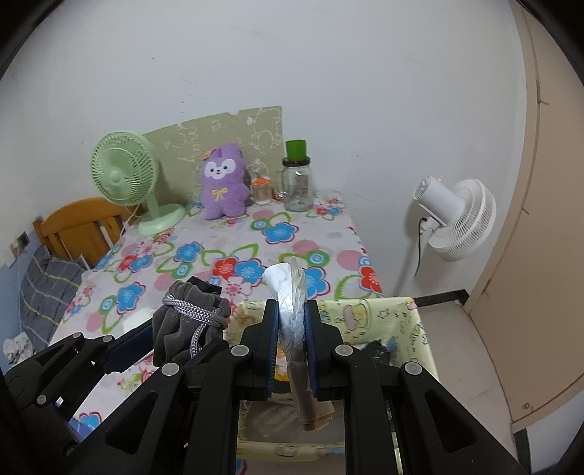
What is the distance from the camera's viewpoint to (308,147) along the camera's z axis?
627mm

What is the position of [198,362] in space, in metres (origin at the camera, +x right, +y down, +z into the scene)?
(-0.045, 0.054, 0.093)

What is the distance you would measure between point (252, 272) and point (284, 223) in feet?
0.60

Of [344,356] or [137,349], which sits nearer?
[344,356]

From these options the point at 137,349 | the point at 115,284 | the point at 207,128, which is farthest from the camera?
the point at 207,128

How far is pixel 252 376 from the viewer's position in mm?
68

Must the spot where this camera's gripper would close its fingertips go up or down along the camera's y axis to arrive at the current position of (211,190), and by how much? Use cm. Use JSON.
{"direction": "up", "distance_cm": 20.0}

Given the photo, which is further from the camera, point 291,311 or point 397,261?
point 397,261

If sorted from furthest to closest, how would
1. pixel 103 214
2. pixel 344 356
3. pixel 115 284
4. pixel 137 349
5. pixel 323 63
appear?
pixel 103 214 > pixel 323 63 > pixel 115 284 > pixel 137 349 > pixel 344 356

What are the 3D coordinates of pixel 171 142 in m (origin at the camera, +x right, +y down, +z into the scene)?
(-0.385, -0.348, 0.591)

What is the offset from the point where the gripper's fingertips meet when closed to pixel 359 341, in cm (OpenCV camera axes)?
(8.4, 7.7, 12.4)

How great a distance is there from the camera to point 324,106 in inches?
21.60

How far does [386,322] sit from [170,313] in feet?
0.73

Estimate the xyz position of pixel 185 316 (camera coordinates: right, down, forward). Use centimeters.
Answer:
(-6.0, 3.7, 11.5)

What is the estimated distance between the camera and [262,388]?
64 mm

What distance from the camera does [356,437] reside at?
0.04m

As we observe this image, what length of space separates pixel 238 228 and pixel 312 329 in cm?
48.6

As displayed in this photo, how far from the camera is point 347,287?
1.214 ft

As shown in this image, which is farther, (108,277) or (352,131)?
(352,131)

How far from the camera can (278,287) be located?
4.75 inches

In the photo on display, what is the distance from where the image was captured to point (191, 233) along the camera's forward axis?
553 millimetres

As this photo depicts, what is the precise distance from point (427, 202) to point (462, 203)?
12.7 centimetres

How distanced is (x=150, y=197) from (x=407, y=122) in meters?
0.83

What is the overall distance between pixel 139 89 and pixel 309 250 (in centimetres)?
73.7

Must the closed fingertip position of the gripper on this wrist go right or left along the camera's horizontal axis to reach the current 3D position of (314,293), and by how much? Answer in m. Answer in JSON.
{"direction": "right", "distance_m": 0.038}

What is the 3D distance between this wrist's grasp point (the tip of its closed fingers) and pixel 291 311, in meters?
0.02

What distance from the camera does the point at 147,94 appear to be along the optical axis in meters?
0.48
